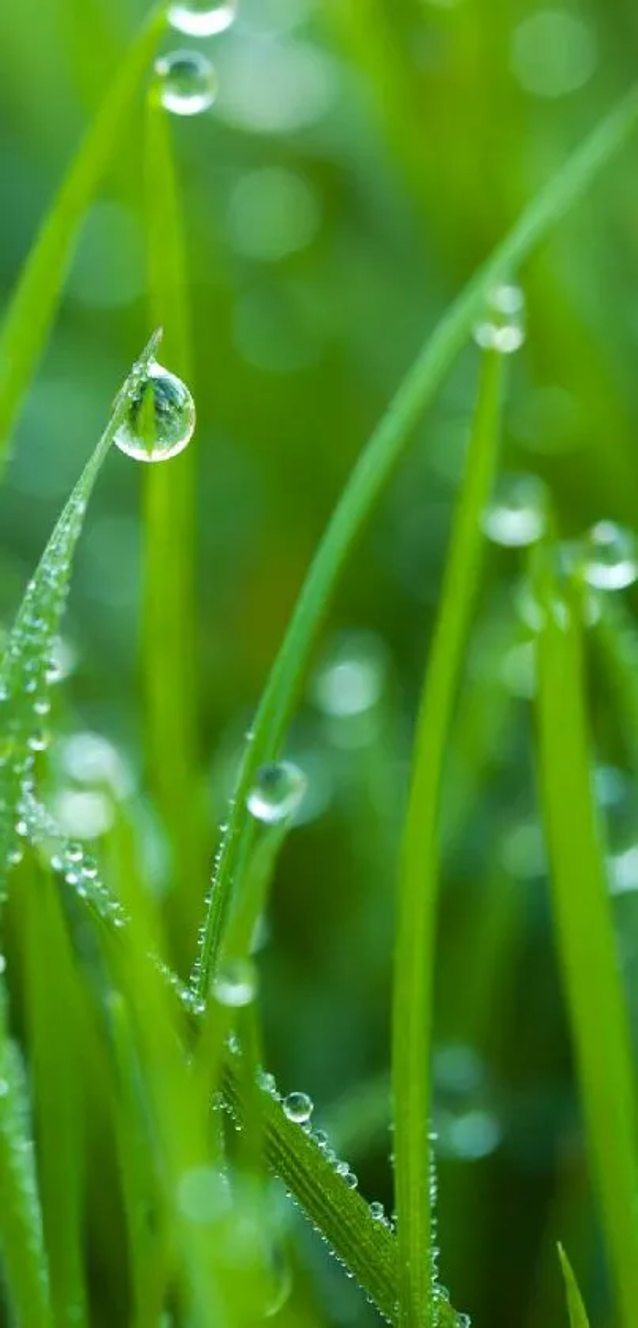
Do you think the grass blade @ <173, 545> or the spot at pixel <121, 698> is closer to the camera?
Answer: I'd say the grass blade @ <173, 545>.
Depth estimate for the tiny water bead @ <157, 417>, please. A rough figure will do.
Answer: Close to 3 inches.
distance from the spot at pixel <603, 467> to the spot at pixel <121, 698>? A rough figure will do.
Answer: ~1 inch
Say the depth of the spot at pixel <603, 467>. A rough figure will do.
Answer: Estimated at 5 inches.
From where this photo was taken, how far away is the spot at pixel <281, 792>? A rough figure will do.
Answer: Its depth is about 3 inches.
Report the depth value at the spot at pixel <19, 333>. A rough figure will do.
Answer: 3 inches or so.
